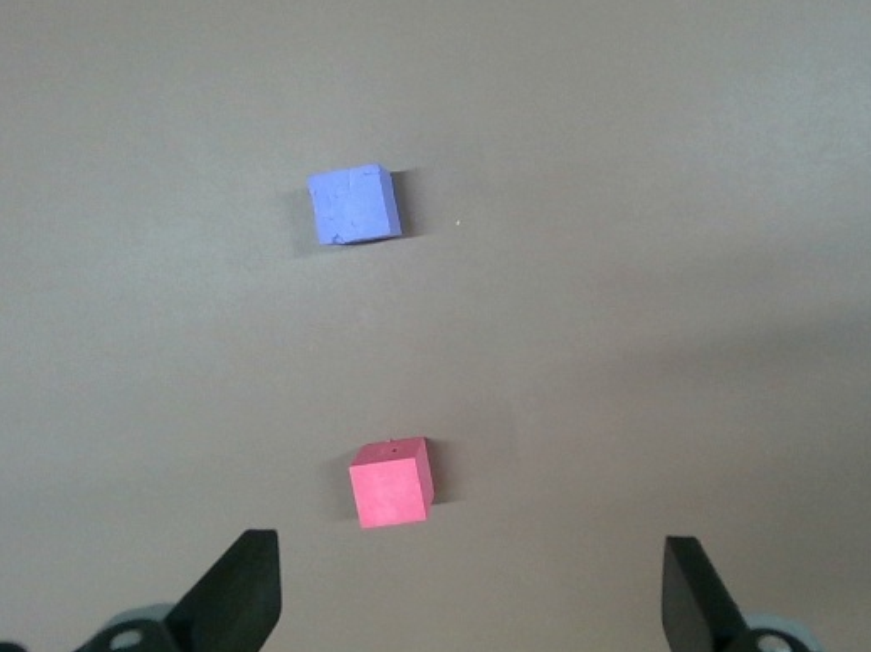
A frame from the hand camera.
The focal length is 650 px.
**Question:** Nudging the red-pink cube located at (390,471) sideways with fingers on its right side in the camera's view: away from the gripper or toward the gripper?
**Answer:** Away from the gripper

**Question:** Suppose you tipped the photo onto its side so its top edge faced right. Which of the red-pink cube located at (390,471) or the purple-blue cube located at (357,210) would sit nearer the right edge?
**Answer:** The purple-blue cube

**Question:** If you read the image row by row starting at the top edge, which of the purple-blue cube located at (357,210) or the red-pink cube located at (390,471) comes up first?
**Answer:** The purple-blue cube

